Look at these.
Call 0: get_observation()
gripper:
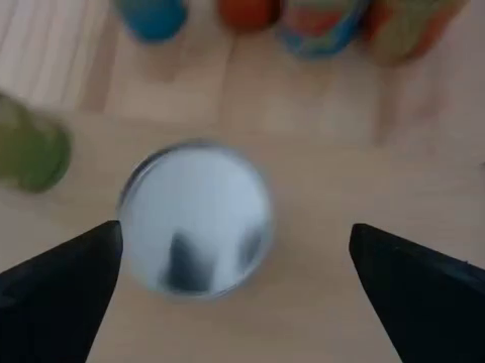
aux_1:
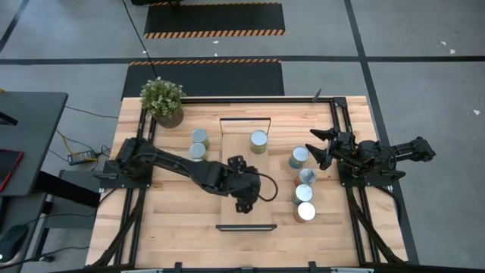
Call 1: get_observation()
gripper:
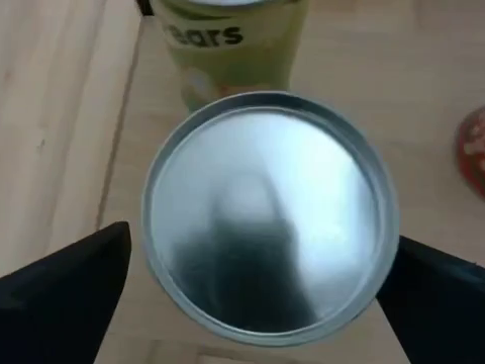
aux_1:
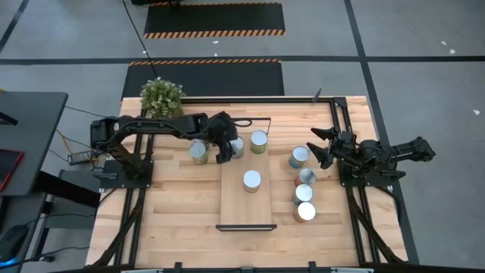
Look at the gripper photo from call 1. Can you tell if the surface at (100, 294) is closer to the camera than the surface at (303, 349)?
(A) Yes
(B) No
A

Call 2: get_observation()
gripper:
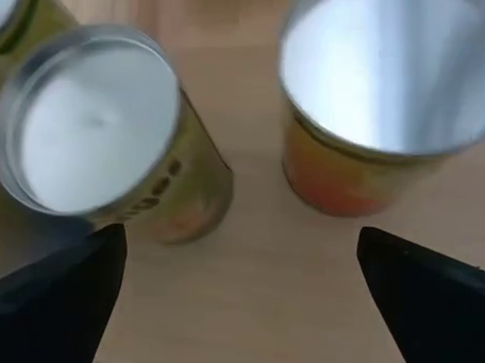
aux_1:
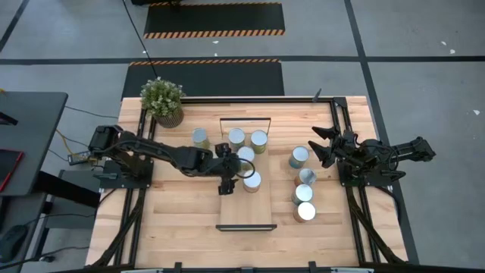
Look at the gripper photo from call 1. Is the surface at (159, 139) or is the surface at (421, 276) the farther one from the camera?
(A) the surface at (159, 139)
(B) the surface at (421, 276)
A

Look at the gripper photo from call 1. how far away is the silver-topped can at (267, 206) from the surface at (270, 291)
2.2 cm

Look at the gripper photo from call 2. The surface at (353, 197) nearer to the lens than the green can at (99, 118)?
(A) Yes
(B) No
B

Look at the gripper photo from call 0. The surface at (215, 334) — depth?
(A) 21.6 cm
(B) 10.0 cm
A

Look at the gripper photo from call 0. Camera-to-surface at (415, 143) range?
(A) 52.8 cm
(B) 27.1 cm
B

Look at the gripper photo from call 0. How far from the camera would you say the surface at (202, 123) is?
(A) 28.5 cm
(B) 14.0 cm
A

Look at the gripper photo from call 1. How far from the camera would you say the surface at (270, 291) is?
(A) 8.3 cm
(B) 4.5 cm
A

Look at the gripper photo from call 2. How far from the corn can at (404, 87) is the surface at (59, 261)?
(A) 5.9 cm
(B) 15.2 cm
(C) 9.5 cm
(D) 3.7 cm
C

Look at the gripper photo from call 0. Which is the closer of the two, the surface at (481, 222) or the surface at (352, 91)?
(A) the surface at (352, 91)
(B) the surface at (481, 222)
B

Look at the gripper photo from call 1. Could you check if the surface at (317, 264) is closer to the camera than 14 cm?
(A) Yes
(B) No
A

